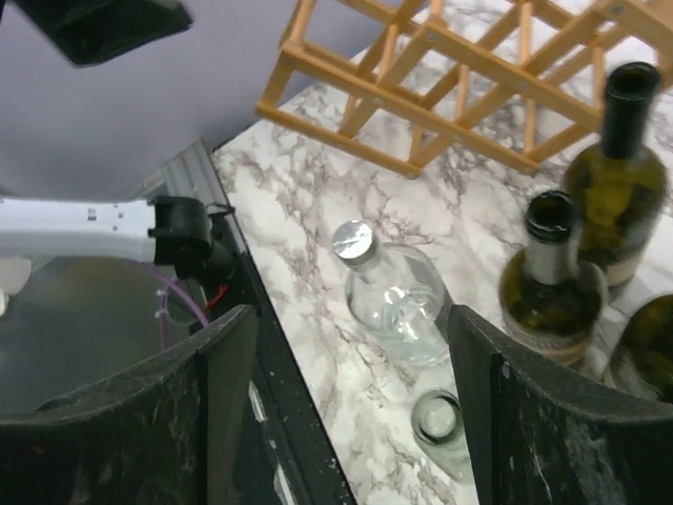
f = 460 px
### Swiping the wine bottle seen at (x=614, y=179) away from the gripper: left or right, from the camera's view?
Right

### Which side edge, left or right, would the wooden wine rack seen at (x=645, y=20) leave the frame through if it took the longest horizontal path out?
Left

